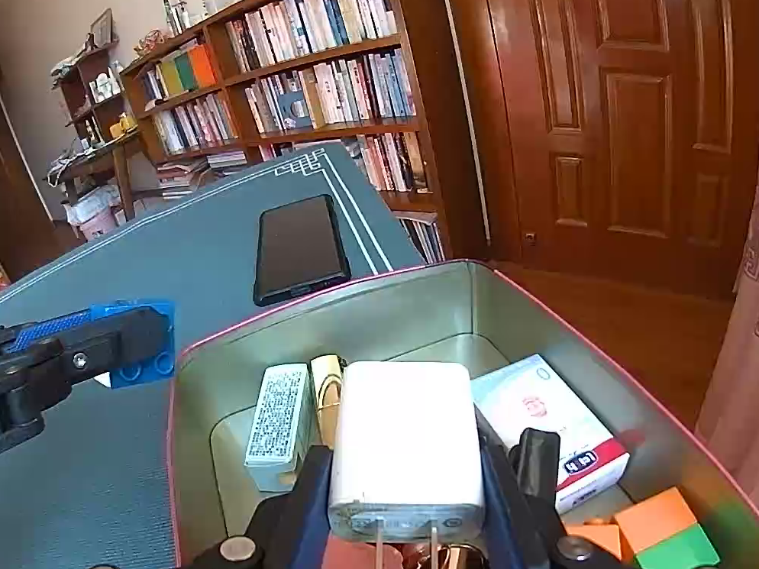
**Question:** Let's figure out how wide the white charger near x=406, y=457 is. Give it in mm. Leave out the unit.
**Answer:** 35

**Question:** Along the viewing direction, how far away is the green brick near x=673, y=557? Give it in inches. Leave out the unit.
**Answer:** 5.4

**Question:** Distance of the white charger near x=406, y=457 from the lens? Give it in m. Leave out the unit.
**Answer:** 0.109

